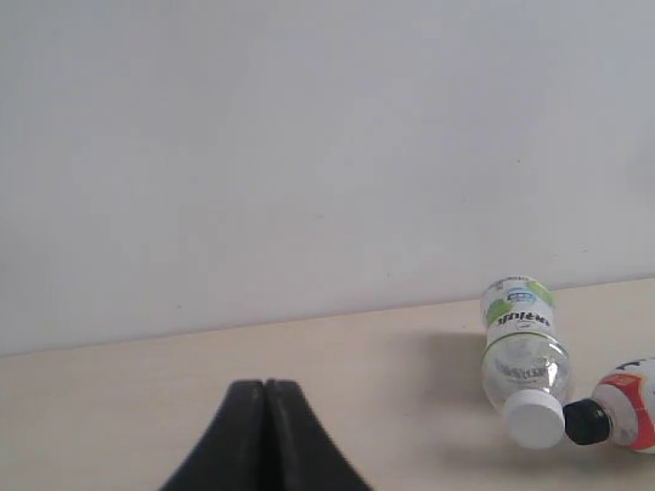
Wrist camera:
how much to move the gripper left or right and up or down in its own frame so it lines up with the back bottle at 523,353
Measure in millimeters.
196 right, 153 down
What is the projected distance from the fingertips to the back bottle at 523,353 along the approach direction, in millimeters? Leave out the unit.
307
